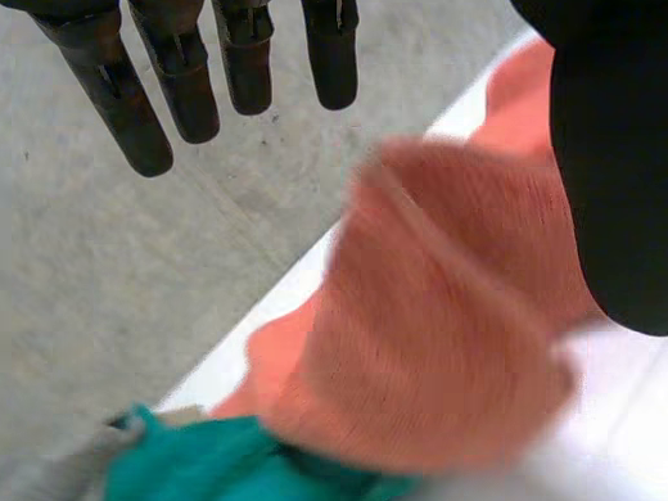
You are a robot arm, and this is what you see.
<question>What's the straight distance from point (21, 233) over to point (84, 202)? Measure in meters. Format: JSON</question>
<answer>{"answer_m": 0.076}</answer>
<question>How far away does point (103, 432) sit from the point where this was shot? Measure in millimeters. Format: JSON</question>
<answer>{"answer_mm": 368}</answer>
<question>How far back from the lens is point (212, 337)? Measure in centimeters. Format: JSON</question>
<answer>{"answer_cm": 67.1}</answer>
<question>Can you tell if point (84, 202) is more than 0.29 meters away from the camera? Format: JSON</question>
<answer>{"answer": true}</answer>
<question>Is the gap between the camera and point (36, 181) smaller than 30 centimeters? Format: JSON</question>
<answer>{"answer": false}</answer>
